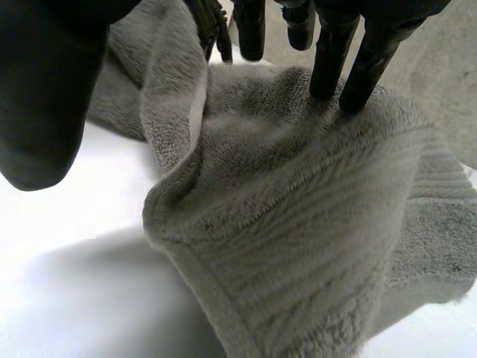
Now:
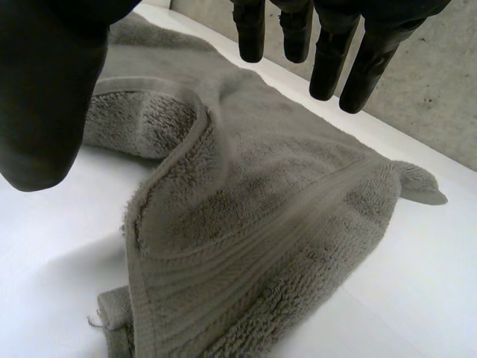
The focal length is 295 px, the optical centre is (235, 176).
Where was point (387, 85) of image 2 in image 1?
[451, 117]
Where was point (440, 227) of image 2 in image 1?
out of view
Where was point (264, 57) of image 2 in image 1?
hidden
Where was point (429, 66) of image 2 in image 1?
out of view
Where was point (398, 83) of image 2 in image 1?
[463, 116]
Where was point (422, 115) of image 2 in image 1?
out of view
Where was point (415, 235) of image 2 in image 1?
out of view
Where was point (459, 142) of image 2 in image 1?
out of view
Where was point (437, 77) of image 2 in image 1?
out of view
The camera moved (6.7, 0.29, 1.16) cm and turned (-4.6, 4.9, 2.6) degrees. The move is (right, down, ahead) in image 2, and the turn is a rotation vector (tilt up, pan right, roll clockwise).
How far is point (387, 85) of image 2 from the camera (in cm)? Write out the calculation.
Match in image 1: (451, 117)
Lens distortion: small
Corrected for the turn = (451, 117) rotated by (4.6, -4.9, -2.6) degrees = (415, 87)
Parallax in x = 415 - 387 = 28 px
Pixels from centre = 415 - 235 = 180 px
Depth = (focal length * move right - pixels from centre * move ahead) / parallax = (295 * 6.7 - 180 * 1.16) / 28 = (1976.5 - 208.8) / 28 = 1767.7 / 28 = 63.1 cm
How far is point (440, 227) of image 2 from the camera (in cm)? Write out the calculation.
Match in image 1: out of view, so can't triangulate
Estimated depth ≈ 36.5 cm
